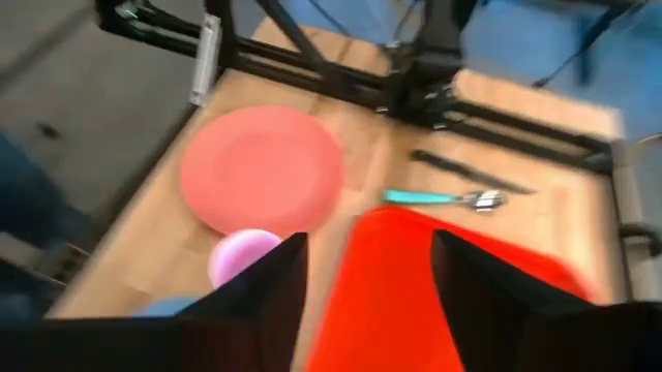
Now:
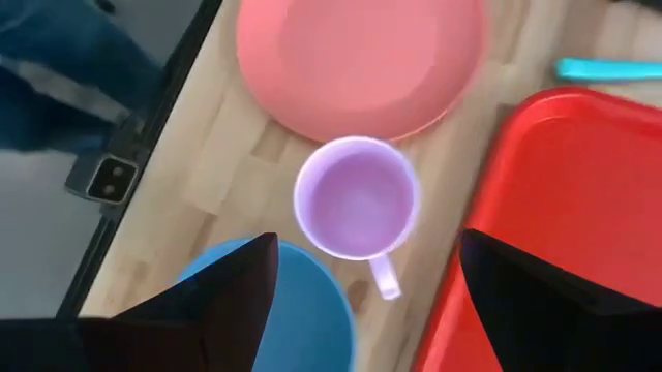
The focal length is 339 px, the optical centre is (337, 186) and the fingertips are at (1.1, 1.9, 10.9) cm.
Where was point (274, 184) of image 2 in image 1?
[197, 268]
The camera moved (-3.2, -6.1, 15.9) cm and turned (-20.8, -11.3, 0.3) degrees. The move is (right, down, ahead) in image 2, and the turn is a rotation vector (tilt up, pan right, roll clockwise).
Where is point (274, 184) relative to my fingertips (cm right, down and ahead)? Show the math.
Match in image 1: (197, 268)
Lens distortion: small
Without the rotation = (197, 268) rotated by (20.8, 11.3, -0.3) degrees = (273, 142)
Disparity in y = 142 − 184 = -42 px
Pixels from centre = 142 − 186 = -44 px
Depth = (focal length × move down − pixels from centre × move ahead) / disparity = (339 × (-6.1) − (-44) × 15.9) / (-42) = (-2067.9 − (-699.6)) / (-42) = -1368.3 / (-42) = 32.6 cm
Right of the camera = (x − centre x) × depth / focal length = (274 − 337) × 32.6 / 339 = -6.1 cm
Down from the camera = (y − centre y) × depth / focal length = (184 − 186) × 32.6 / 339 = -0.2 cm
Offset = (right, down, depth) − fingertips = (-6.1, -0.2, 32.6) − (1.1, 1.9, 10.9) = (-7.2, -2.1, 21.7) cm
If I closed now, would that point be between the fingertips? no
